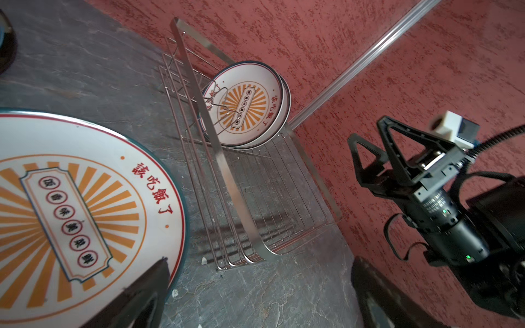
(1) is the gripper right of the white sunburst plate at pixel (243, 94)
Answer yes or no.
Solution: yes
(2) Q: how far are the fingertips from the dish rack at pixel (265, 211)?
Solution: approximately 31.6 centimetres
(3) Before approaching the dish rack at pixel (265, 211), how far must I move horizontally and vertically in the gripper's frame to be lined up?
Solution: right 1.5 centimetres, then down 18.3 centimetres
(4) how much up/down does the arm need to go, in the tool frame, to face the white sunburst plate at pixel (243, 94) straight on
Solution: up 3.5 centimetres
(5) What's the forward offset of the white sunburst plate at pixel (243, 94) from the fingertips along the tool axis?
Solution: approximately 33.6 centimetres
